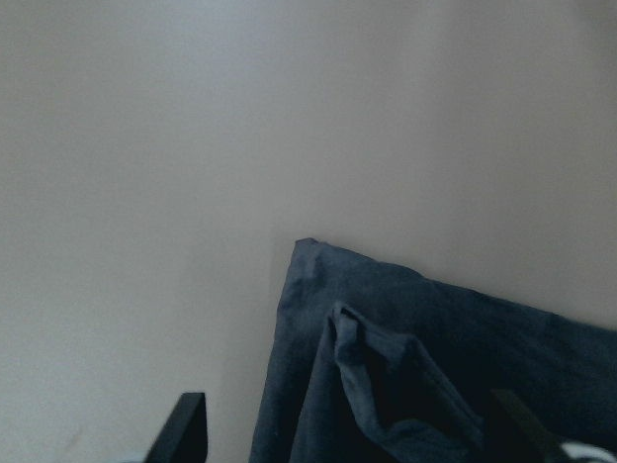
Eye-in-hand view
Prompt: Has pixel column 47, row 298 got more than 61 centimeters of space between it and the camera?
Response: No.

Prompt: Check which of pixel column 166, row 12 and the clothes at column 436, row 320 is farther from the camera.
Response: That's pixel column 166, row 12.

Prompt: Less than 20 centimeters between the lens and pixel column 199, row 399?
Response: Yes.

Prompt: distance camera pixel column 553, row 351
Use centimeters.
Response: About 27.9 centimeters.

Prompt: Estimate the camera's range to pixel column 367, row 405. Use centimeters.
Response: Maybe 25.3 centimeters.

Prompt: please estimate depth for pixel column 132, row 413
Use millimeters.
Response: Somewhere near 267 millimeters.

